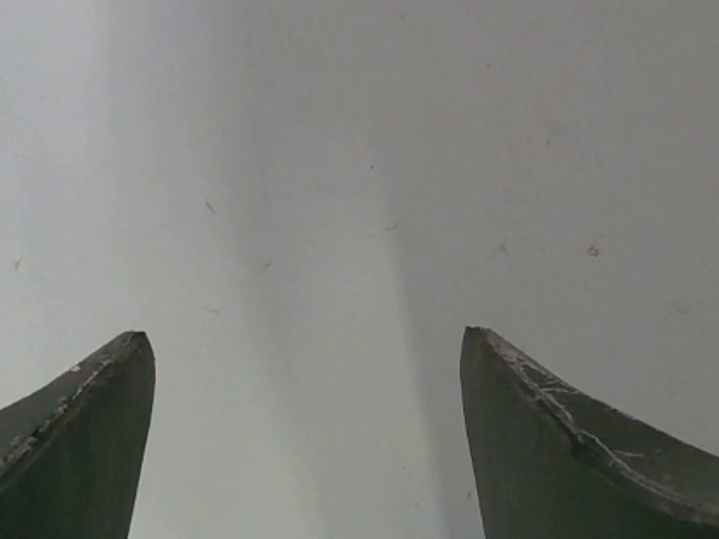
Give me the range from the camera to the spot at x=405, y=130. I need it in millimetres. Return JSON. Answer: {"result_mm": 298}
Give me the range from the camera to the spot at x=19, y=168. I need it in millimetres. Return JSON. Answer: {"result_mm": 291}
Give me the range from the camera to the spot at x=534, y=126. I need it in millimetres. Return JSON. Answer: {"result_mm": 298}
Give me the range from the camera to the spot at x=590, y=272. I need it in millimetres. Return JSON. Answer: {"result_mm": 278}
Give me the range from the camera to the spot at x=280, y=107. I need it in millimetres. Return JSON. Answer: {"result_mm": 301}
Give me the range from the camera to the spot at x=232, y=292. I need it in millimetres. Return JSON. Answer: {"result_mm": 274}
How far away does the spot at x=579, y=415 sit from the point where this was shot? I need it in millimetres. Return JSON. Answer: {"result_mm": 99}
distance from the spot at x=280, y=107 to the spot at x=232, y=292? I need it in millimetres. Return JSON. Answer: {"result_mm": 80}
